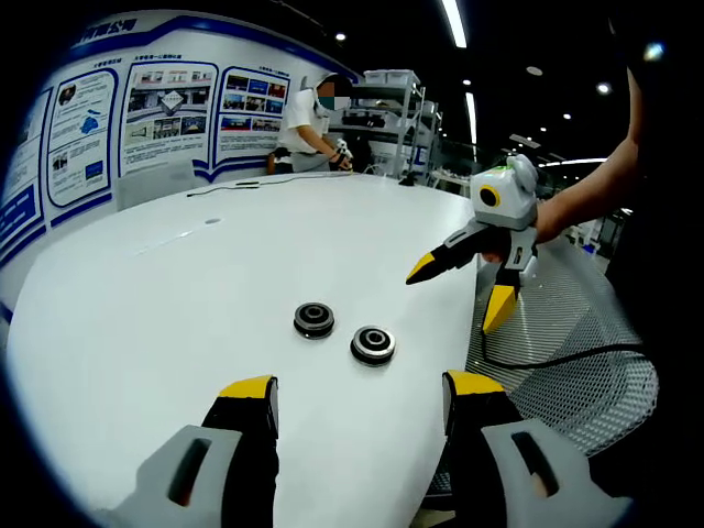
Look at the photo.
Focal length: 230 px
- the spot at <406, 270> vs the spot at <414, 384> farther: the spot at <406, 270>
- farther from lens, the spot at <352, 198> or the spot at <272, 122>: the spot at <272, 122>
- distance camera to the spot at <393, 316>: 28.7 centimeters
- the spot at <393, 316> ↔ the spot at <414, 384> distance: 10.3 centimeters
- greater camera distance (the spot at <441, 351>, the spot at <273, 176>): the spot at <273, 176>
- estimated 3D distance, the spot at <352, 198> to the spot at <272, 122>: 222.3 centimeters
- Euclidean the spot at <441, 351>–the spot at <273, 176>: 137.5 centimeters
